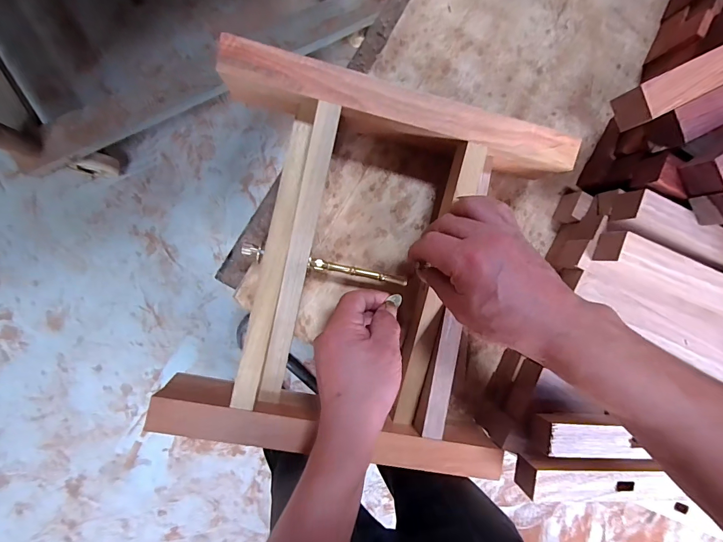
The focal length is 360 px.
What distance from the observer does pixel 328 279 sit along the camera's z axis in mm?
370

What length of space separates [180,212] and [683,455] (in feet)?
3.63

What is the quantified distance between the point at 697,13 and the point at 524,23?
186mm

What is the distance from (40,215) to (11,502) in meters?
0.77

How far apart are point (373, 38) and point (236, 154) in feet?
2.47

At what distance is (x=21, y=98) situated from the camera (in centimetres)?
78.2

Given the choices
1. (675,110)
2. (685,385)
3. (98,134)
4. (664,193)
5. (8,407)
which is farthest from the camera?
(8,407)

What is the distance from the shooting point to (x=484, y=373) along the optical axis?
40.3 centimetres

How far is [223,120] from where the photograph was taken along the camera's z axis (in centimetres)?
102.8

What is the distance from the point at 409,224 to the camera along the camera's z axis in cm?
38.3

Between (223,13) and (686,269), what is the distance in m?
1.19

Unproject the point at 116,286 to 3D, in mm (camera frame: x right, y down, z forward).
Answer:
(-682, 44, 990)

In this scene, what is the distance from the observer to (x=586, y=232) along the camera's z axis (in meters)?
0.36

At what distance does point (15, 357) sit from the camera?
3.157ft

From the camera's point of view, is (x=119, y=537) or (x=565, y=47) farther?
(x=119, y=537)

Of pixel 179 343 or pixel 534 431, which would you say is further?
pixel 179 343

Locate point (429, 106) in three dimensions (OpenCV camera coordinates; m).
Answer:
(0.060, -0.145, 0.313)

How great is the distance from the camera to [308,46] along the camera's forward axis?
2.770ft

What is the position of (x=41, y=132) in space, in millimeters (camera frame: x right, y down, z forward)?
(-713, -309, 791)

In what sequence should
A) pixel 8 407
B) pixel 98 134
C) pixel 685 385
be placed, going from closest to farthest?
pixel 685 385 → pixel 98 134 → pixel 8 407

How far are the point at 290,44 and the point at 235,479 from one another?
1187 millimetres

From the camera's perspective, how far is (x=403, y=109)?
0.31 m

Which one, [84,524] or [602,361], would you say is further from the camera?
[84,524]
